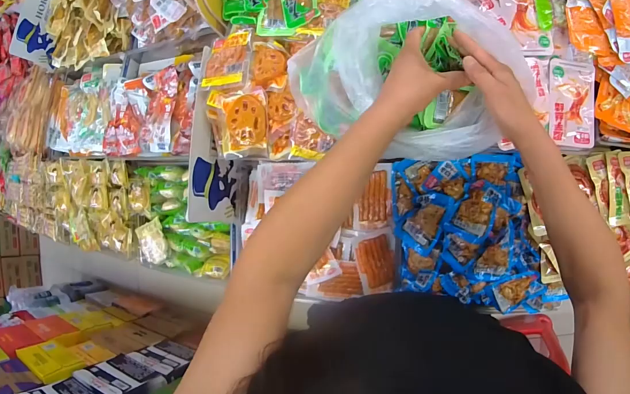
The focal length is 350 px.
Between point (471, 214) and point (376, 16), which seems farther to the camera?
point (471, 214)

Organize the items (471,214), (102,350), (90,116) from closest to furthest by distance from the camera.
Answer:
(471,214)
(90,116)
(102,350)

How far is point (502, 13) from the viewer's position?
1.336 ft

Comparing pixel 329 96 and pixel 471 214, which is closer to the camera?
pixel 329 96

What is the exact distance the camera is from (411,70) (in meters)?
0.349

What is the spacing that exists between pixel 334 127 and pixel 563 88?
33.3 cm

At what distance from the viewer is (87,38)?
2.162ft

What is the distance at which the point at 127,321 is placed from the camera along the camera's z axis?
1551 mm

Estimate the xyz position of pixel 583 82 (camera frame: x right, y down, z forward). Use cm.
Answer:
(37.9, -15.6, 37.6)

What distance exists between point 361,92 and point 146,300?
6.470ft

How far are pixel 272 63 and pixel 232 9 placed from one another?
0.474ft

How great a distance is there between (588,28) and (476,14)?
235mm

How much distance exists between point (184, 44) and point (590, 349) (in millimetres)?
869

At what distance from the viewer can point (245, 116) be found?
518 millimetres

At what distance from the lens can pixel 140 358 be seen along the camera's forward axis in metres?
1.144

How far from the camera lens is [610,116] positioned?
0.368 metres

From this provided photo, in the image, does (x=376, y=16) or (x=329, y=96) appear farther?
(x=329, y=96)

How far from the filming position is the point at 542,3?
0.374m

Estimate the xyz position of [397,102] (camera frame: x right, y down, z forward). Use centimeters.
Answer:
(8.3, -9.5, 34.1)

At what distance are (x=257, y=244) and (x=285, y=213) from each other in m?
0.040

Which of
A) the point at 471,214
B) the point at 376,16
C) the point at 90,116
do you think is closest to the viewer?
the point at 376,16

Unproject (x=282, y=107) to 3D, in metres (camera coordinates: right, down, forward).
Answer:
(-0.050, -0.130, 0.510)

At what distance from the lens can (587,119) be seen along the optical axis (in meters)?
0.378
